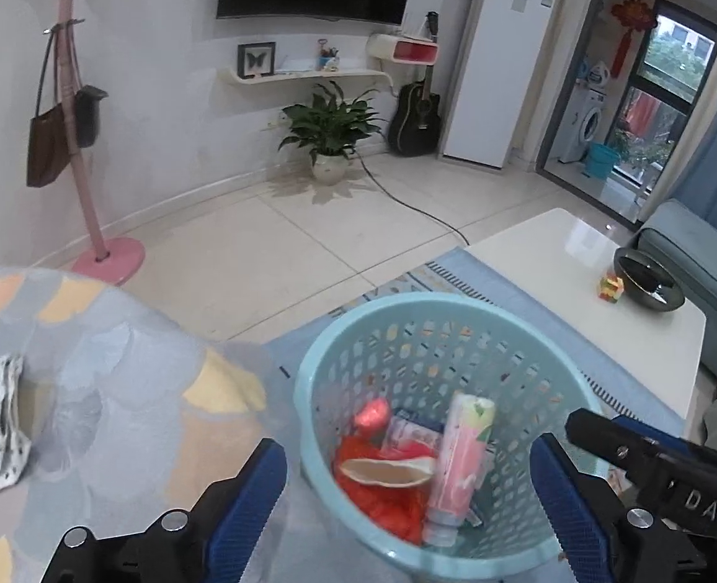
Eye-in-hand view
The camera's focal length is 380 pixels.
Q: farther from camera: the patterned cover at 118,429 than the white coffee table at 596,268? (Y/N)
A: N.
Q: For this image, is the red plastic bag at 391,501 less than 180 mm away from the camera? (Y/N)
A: N.
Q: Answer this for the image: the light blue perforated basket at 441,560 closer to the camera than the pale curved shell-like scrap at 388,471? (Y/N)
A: Y.
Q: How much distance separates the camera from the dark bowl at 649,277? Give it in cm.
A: It's about 88.5 cm away.
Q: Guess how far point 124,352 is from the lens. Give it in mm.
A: Approximately 182 mm.
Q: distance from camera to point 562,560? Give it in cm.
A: It's 37.1 cm away.
